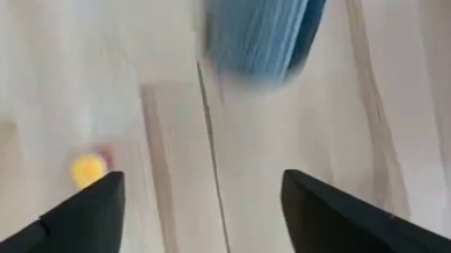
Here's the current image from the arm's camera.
Is the yellow cap right of the gripper or left of it? Answer in a sentence.
Pretty sure it's left.

